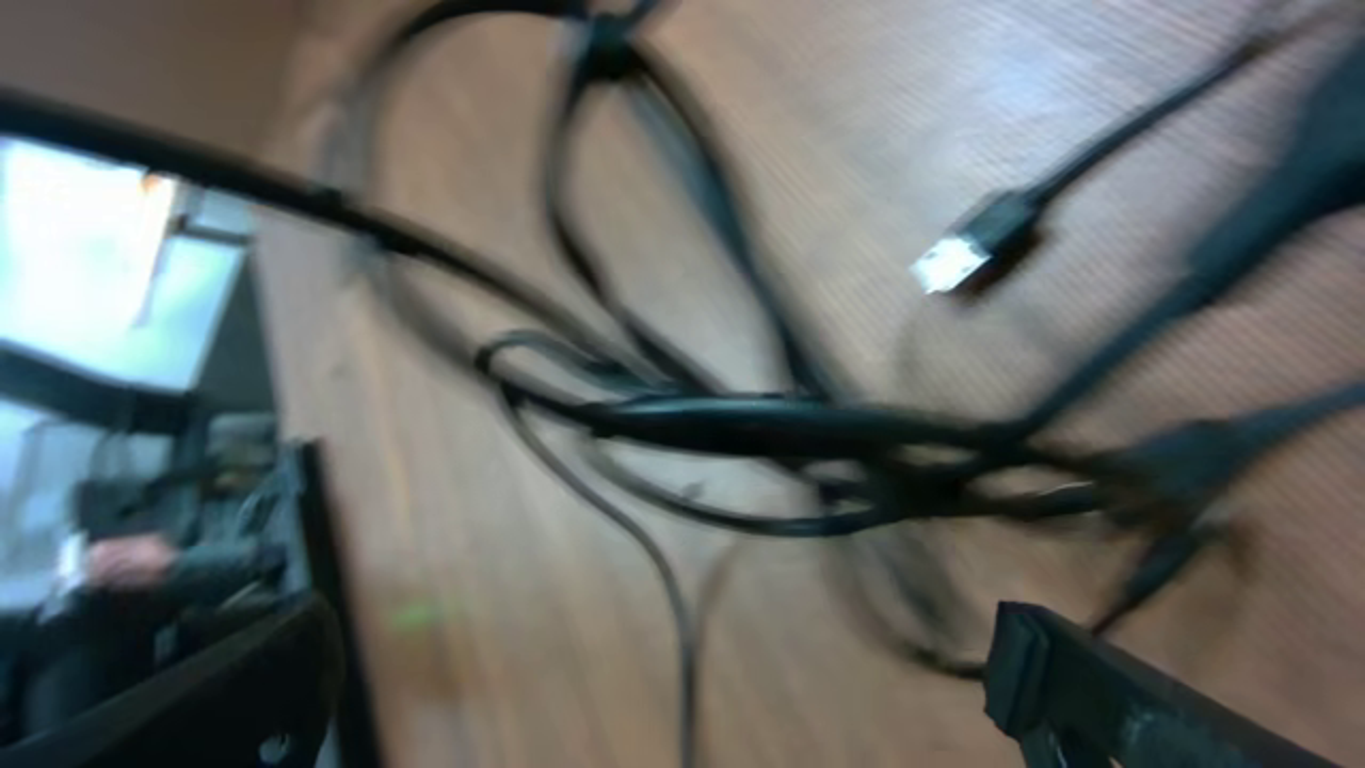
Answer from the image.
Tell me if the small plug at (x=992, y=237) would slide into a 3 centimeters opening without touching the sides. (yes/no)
yes
